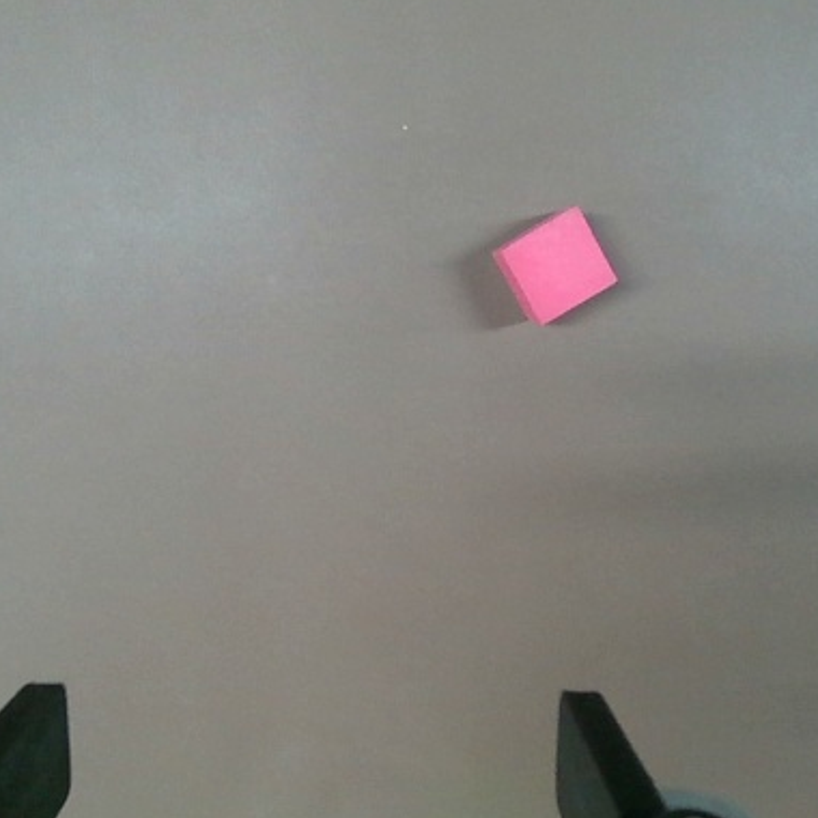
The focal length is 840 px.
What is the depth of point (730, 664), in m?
0.67
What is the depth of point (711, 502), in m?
0.65
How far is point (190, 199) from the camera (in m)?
0.63
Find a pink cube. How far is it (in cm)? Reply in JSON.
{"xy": [554, 263], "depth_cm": 56.6}
